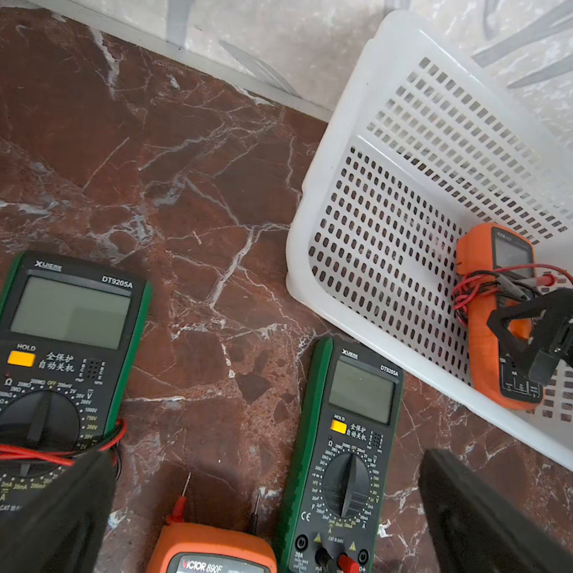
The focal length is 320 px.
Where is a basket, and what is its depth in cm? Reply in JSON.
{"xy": [435, 156], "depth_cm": 35.4}
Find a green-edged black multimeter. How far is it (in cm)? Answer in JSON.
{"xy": [349, 419], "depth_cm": 26.6}
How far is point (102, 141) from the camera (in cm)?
26.7
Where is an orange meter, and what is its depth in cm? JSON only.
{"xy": [492, 247], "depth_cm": 33.4}
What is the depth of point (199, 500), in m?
0.241
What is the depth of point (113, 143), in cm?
26.9
